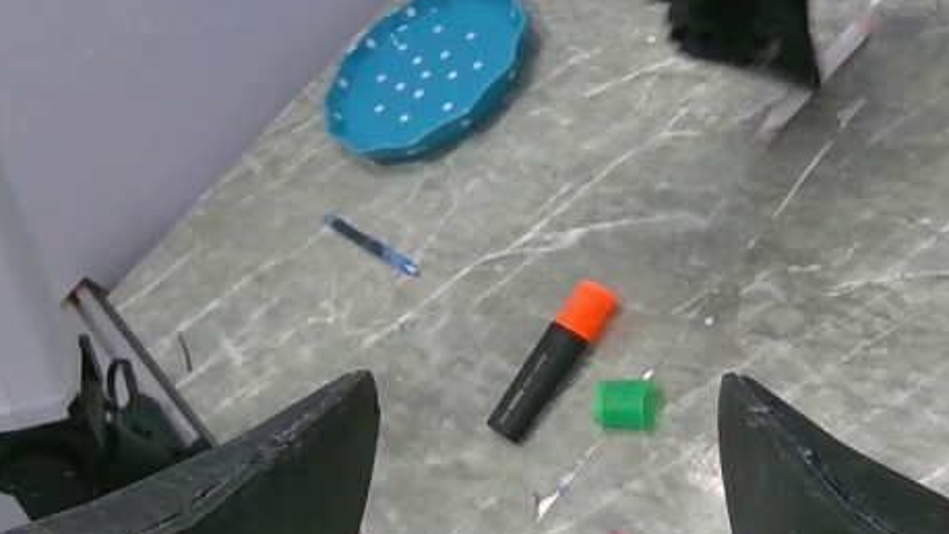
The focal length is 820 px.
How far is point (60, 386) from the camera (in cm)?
43.4
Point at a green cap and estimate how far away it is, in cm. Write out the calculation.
Pixel: (623, 402)
Edge pixels: (594, 404), (656, 404)
Apparent size = 656 - 594 = 62 px
Physical size ≈ 3.4 cm
Distance from the camera = focal length * physical size / apparent size = 820 * 3.4 / 62 = 45.0 cm
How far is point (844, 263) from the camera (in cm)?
44.9
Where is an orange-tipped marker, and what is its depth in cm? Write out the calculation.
Pixel: (590, 307)
Edge pixels: (502, 436), (602, 286)
Apparent size = sqrt((602 - 502)^2 + (436 - 286)^2) = 180 px
Physical size ≈ 10.6 cm
Distance from the camera = focal length * physical size / apparent size = 820 * 10.6 / 180 = 48.3 cm
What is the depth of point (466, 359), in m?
0.523
